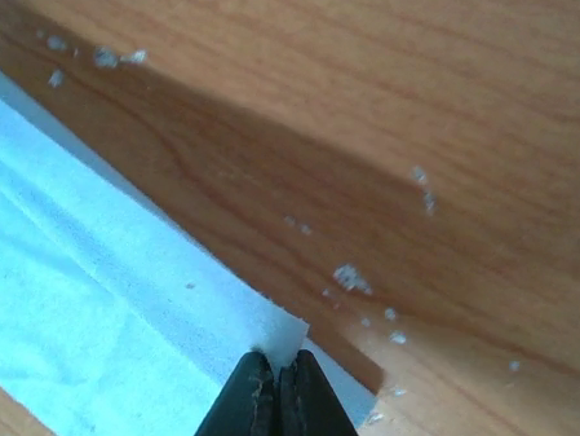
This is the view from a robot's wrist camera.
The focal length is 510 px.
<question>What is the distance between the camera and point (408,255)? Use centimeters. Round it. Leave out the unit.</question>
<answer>11</answer>
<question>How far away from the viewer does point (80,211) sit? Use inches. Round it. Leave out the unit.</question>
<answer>5</answer>
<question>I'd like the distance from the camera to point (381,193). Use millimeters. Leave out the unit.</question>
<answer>111</answer>
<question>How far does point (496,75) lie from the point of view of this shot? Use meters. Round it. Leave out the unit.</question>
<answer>0.10</answer>
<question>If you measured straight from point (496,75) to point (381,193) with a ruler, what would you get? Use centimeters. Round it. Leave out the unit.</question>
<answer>3</answer>
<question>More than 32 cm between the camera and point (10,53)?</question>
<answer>Nope</answer>
